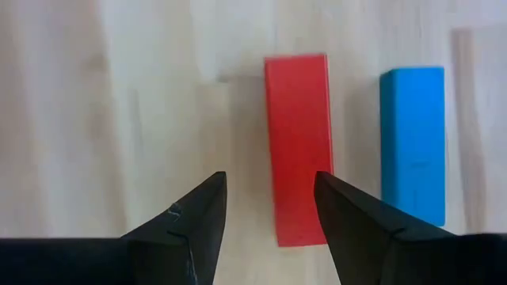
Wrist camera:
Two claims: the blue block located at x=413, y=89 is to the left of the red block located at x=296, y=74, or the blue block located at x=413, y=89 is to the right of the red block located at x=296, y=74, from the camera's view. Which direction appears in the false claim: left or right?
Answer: left
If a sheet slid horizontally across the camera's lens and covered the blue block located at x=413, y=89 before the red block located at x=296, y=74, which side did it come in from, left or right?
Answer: right
